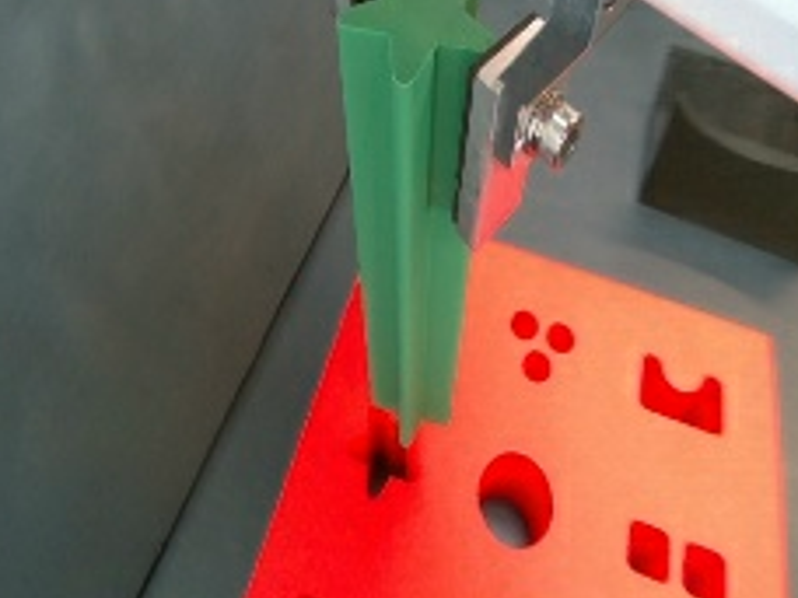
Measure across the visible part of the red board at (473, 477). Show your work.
True size: about 24.1 cm
Opposite edges: (288, 477), (782, 477)
Size in the image = 782 - 288 = 494 px
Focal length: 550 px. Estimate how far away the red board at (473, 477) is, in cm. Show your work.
Depth = focal length * true size / size in the image = 550 * 24.1 / 494 = 26.8 cm
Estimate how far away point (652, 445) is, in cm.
27.3
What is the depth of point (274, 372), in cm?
35.0
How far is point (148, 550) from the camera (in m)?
0.29
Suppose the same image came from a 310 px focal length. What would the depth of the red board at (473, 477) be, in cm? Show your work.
Depth = focal length * true size / size in the image = 310 * 24.1 / 494 = 15.1 cm
